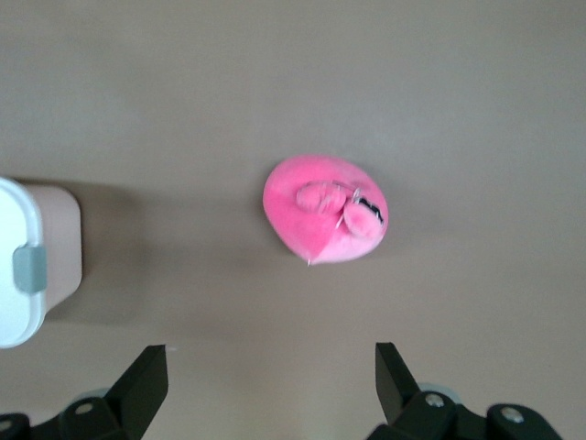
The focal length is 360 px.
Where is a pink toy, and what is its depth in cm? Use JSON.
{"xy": [326, 210], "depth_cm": 44.7}
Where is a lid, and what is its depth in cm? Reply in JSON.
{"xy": [23, 257], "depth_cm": 47.0}
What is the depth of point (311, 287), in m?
0.618
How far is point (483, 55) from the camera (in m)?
0.548
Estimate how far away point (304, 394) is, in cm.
65.2
